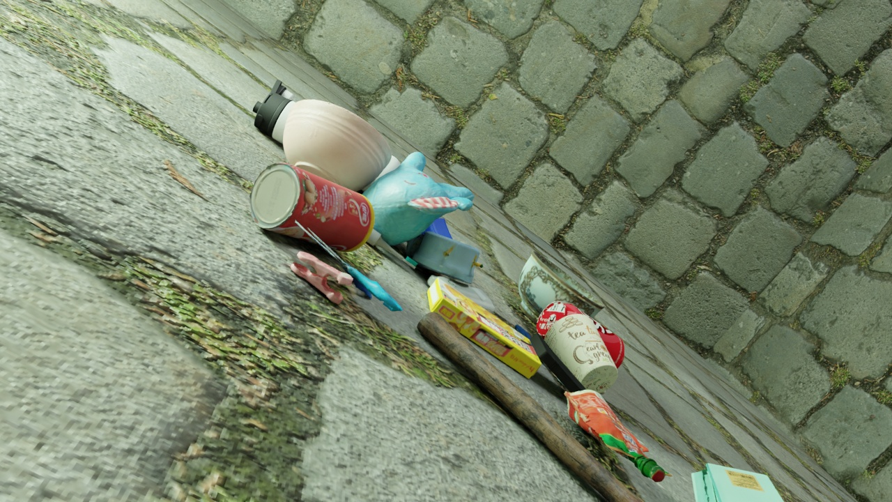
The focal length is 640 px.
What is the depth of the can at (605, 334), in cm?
103.2
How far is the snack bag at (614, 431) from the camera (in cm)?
67.4
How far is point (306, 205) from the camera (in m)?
0.617
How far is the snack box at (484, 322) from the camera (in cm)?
78.5
